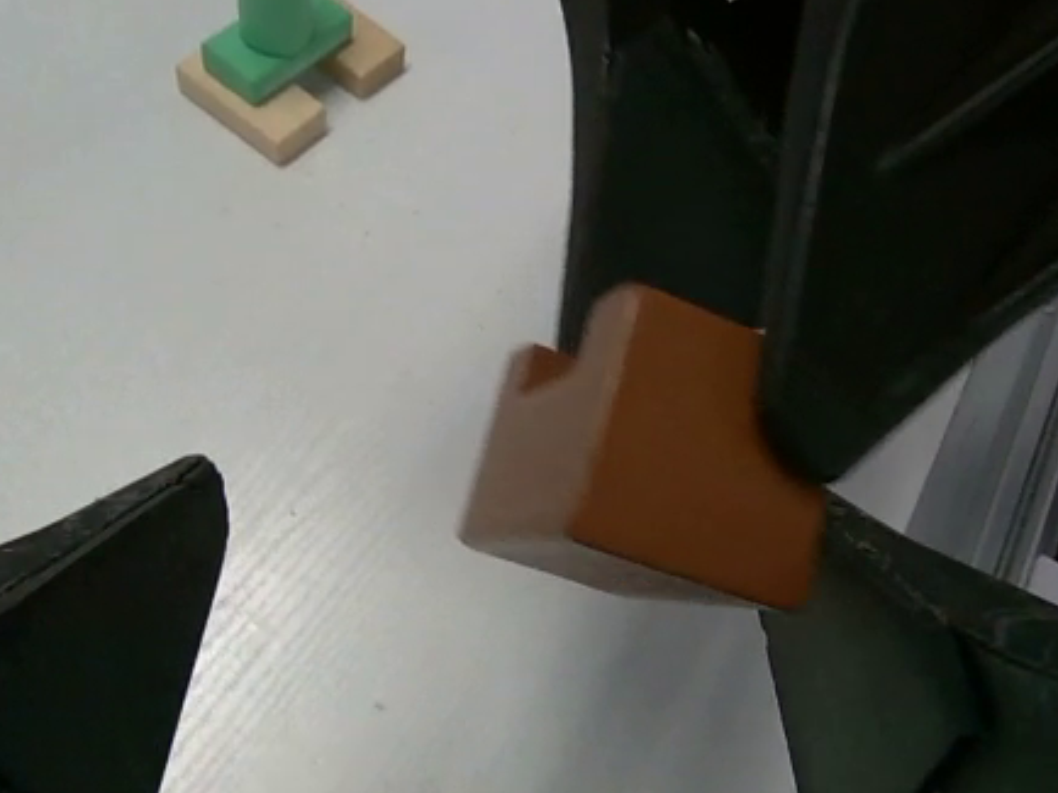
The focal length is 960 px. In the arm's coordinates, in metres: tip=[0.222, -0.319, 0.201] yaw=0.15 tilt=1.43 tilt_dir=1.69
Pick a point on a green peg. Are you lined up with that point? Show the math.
Green peg: at (286, 25)
Spot straight below the gripper: (481, 483)
Error right in the picture ≈ -0.063 m
Error up in the picture ≈ 0.254 m
Picture right, in the arm's axes = (cos(yaw), sin(yaw)) = (cos(0.15), sin(0.15)) = (0.989, 0.149)
Picture up, in the arm's axes = (-sin(yaw), cos(yaw)) = (-0.149, 0.989)
Move = error right × picture right + error up × picture up = -0.063 × (0.989, 0.149) + 0.254 × (-0.149, 0.989) = (-0.100, 0.242) m
Goal = tip + move = (0.222, -0.319) + (-0.100, 0.242) = (0.122, -0.077) m
Distance to move = √((-0.100)² + 0.242²) = 0.262 m
Lined up (within 0.02 m)? 0.262 ≥ 0.02, so no
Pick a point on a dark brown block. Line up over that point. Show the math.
Dark brown block: at (635, 481)
Spot straight below the gripper: (481, 483)
Error right in the picture ≈ 0.009 m
Error up in the picture ≈ -0.020 m
Picture right, in the arm's axes = (cos(yaw), sin(yaw)) = (cos(0.15), sin(0.15)) = (0.989, 0.149)
Picture up, in the arm's axes = (-sin(yaw), cos(yaw)) = (-0.149, 0.989)
Move = error right × picture right + error up × picture up = 0.009 × (0.989, 0.149) + (-0.020) × (-0.149, 0.989) = (0.012, -0.018) m
Goal = tip + move = (0.222, -0.319) + (0.012, -0.018) = (0.234, -0.337) m
Distance to move = √(0.012² + (-0.018)²) = 0.022 m
Already lined up (within 0.02 m)? 0.022 ≥ 0.02, so no
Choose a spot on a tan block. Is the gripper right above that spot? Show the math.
Tan block: at (369, 62)
Spot straight below the gripper: (481, 483)
Error right in the picture ≈ -0.029 m
Error up in the picture ≈ 0.273 m
Picture right, in the arm's axes = (cos(yaw), sin(yaw)) = (cos(0.15), sin(0.15)) = (0.989, 0.149)
Picture up, in the arm's axes = (-sin(yaw), cos(yaw)) = (-0.149, 0.989)
Move = error right × picture right + error up × picture up = -0.029 × (0.989, 0.149) + 0.273 × (-0.149, 0.989) = (-0.069, 0.266) m
Goal = tip + move = (0.222, -0.319) + (-0.069, 0.266) = (0.153, -0.053) m
Distance to move = √((-0.069)² + 0.266²) = 0.275 m
Lined up (within 0.02 m)? 0.275 ≥ 0.02, so no
